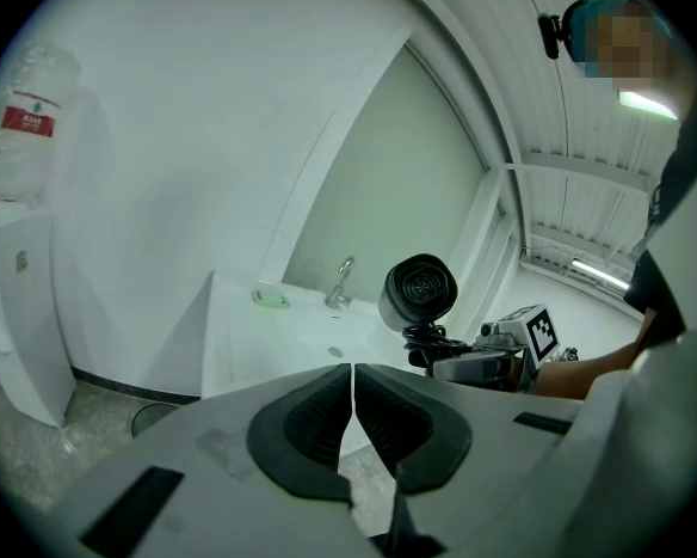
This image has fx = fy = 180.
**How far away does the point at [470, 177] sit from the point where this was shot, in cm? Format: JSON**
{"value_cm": 144.2}

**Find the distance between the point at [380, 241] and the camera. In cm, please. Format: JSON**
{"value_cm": 110.9}

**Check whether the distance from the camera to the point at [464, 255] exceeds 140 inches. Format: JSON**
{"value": false}

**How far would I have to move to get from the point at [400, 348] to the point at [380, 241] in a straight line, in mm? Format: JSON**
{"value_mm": 638}

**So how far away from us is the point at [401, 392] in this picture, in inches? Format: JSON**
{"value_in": 2.7}

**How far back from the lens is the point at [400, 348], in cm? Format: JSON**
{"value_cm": 85.0}

